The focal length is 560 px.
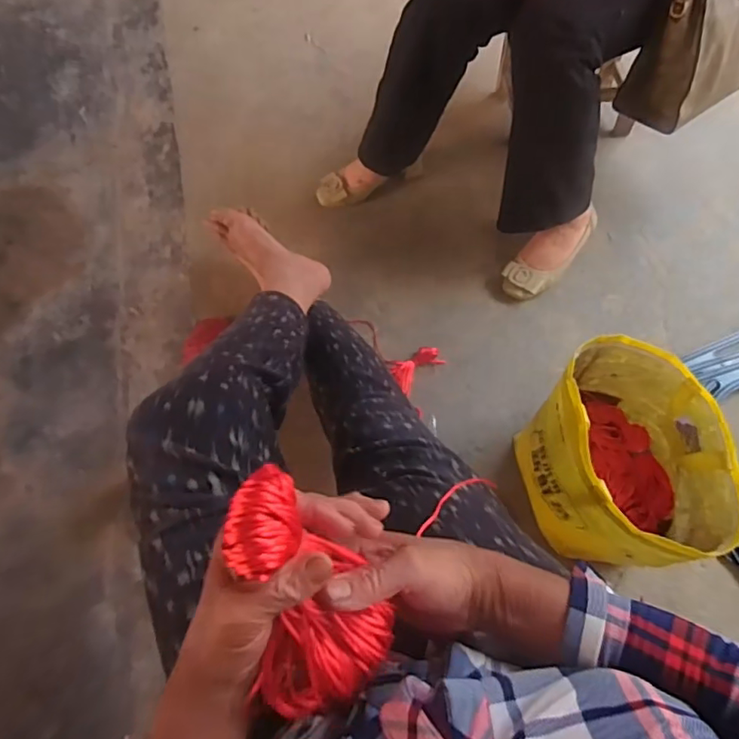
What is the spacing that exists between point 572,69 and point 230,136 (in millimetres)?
815

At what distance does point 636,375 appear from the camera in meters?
0.781

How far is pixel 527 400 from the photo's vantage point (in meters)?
0.951

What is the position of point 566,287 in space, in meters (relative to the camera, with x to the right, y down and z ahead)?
(0.381, -0.159, 1.039)

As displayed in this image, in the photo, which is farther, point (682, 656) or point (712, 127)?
point (712, 127)

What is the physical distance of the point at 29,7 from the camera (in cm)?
155.0

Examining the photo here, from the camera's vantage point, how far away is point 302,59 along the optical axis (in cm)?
134.5

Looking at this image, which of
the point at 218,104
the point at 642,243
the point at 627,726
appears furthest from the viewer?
the point at 218,104

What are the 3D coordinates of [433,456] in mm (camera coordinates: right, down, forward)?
(74, 96, 635)

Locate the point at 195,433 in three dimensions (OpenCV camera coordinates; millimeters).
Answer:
(-163, 58, 550)

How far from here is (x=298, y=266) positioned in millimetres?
899

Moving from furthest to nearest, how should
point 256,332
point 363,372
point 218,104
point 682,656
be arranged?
point 218,104
point 363,372
point 256,332
point 682,656

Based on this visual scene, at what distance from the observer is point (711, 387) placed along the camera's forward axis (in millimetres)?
932

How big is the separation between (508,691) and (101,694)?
73.1 cm

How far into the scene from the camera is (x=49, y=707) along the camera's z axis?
87.5cm

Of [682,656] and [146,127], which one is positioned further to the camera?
[146,127]

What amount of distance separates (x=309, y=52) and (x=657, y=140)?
2.858 ft

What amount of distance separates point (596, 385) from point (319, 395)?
0.425 metres

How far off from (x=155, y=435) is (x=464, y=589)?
1.048 ft

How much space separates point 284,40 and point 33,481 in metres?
1.159

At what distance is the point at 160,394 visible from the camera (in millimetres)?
573

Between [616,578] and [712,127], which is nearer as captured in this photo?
[616,578]

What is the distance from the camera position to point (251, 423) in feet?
1.919
